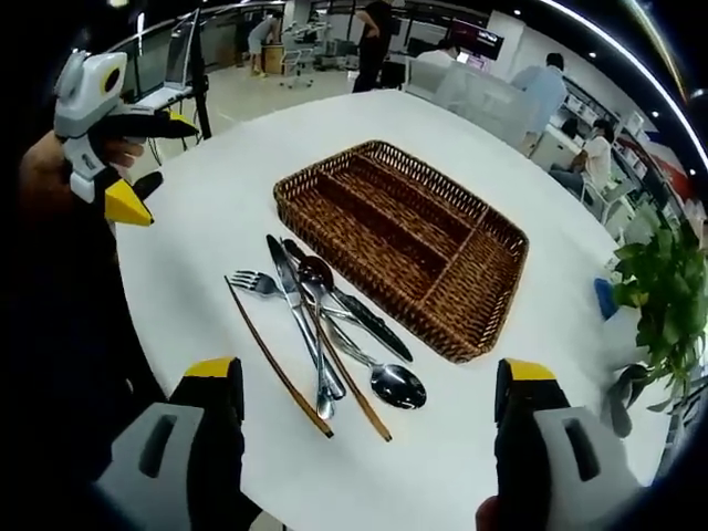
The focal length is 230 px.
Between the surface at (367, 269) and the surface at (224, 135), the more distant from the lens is the surface at (224, 135).
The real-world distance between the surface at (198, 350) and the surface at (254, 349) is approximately 7.6 cm.
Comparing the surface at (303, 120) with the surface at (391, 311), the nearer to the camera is the surface at (391, 311).
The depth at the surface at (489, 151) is 64.7 cm.
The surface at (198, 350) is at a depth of 20.8 cm.
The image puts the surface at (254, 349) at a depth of 22.6 cm.
